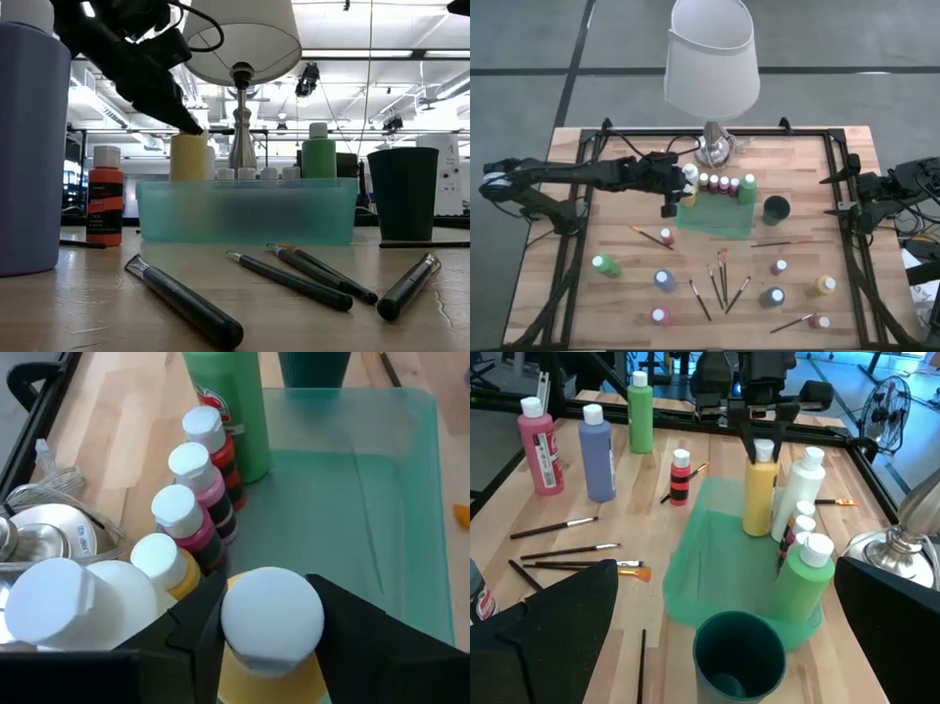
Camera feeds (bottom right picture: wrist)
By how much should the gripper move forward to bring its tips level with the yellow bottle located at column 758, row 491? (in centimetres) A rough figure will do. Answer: 38
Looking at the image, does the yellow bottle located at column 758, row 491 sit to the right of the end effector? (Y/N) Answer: Y.
